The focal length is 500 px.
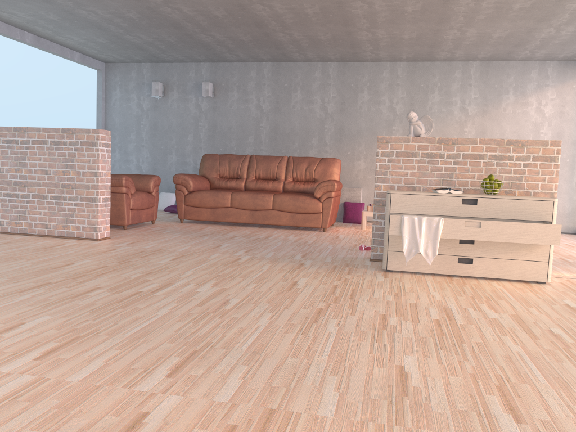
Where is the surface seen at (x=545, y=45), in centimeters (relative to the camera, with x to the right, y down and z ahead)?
(328, -217, 634)

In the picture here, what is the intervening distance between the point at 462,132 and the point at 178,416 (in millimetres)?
6943

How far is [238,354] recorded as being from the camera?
77.1 inches

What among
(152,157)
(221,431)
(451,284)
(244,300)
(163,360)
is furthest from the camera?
(152,157)

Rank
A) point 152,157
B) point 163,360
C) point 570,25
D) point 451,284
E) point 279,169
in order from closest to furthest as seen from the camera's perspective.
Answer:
point 163,360 < point 451,284 < point 570,25 < point 279,169 < point 152,157

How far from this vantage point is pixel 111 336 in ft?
6.91

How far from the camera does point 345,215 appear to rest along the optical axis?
297 inches

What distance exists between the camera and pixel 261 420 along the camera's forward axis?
4.73 feet

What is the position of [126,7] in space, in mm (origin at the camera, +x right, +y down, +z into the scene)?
(-1784, -2307, 5523)

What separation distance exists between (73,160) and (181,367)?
354 centimetres

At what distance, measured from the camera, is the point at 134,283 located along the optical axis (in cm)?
308

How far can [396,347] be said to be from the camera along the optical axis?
2103 mm

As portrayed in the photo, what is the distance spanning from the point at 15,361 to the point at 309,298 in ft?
5.09

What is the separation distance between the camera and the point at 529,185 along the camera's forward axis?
3.94 meters

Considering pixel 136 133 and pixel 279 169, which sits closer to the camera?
pixel 279 169

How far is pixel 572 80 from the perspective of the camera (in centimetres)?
711

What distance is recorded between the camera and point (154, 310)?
2505mm

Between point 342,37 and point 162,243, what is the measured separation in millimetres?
3578

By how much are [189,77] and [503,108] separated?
4.94 meters

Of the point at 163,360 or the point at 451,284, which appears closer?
the point at 163,360

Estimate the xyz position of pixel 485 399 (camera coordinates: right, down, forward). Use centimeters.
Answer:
(65, 60, 164)

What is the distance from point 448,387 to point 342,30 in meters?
5.20

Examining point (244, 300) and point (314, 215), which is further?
point (314, 215)
